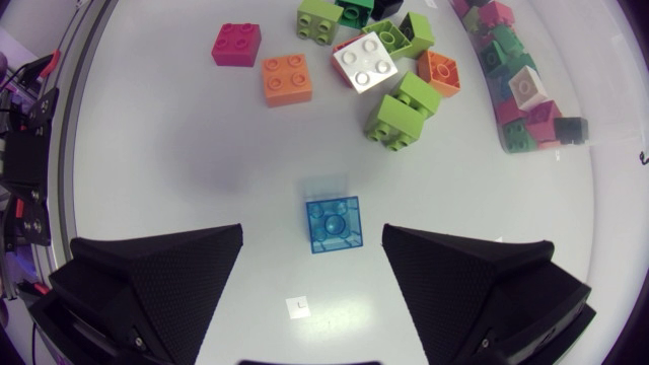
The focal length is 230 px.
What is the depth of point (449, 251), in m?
0.060
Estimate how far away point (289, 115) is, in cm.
16.4
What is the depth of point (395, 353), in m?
0.147
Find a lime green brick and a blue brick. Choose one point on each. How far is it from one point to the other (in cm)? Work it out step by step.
Lime green brick: pixel (413, 91), depth ≈ 14.1 cm
Blue brick: pixel (335, 213), depth ≈ 13.6 cm
Gap across the image ≈ 9.6 cm
Depth gap = 14.1 − 13.6 = 0.5 cm
Straight-line distance = √(gap across the image² + depth gap²) = √(9.6² + 0.5²) = 9.6 cm
